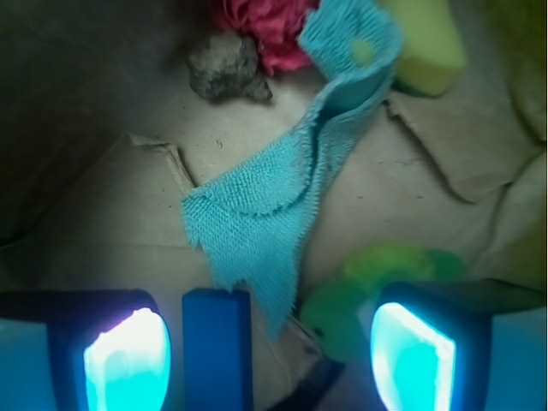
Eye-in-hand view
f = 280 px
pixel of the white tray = Not found.
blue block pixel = x=217, y=347
